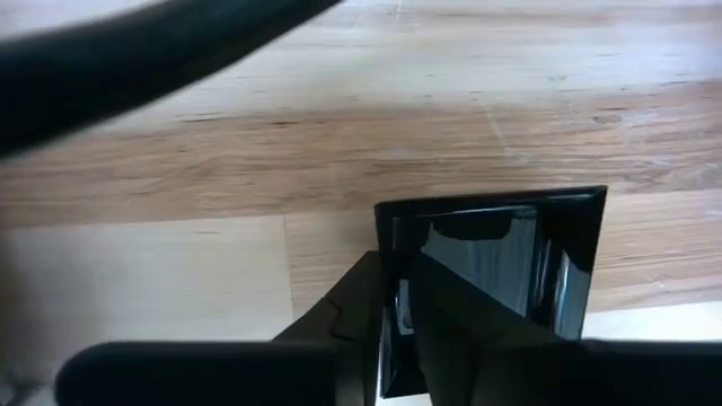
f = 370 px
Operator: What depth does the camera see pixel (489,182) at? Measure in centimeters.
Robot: 11 cm
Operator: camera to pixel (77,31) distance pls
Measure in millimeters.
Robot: 85 mm
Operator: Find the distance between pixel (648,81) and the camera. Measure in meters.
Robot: 0.10 m
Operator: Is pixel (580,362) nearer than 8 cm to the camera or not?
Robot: yes
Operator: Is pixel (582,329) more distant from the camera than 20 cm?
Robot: no
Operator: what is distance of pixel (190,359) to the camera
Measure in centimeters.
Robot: 3 cm
